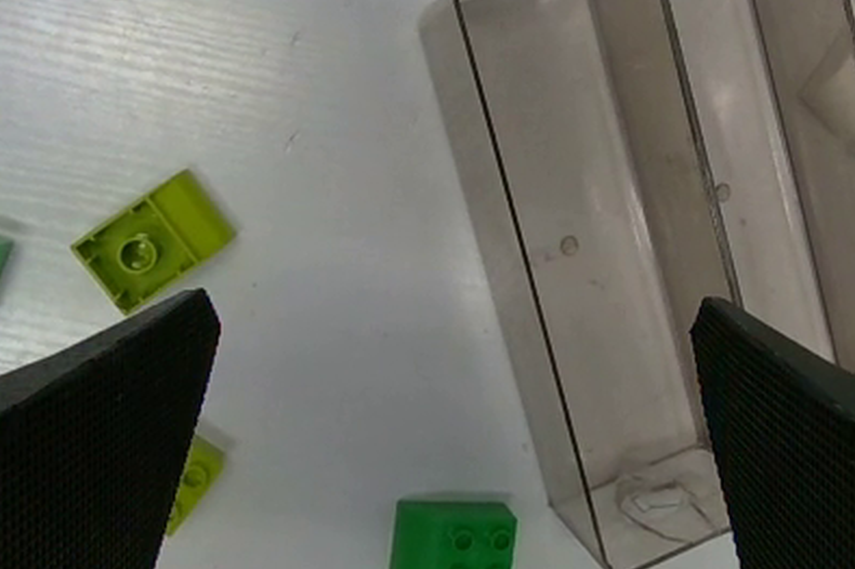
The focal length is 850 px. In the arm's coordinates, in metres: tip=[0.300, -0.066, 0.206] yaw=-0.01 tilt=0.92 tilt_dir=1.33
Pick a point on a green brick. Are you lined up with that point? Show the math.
Green brick: at (453, 546)
Going straight down, the gripper lands at: (331, 249)
Gap right in the picture ~ 0.047 m
Gap up in the picture ~ -0.117 m
Picture right, in the arm's axes = (cos(yaw), sin(yaw)) = (cos(-0.01), sin(-0.01)) = (1.000, -0.010)
Picture up, in the arm's axes = (-sin(yaw), cos(yaw)) = (0.010, 1.000)
Move = gap right * picture right + gap up * picture up = 0.047 * (1.000, -0.010) + (-0.117) * (0.010, 1.000) = (0.046, -0.117) m
Goal = tip + move = (0.300, -0.066) + (0.046, -0.117) = (0.346, -0.183) m
Distance to move = sqrt(0.046**2 + (-0.117)**2) = 0.126 m
Lined up (within 0.02 m)? 0.126 >= 0.02, so no
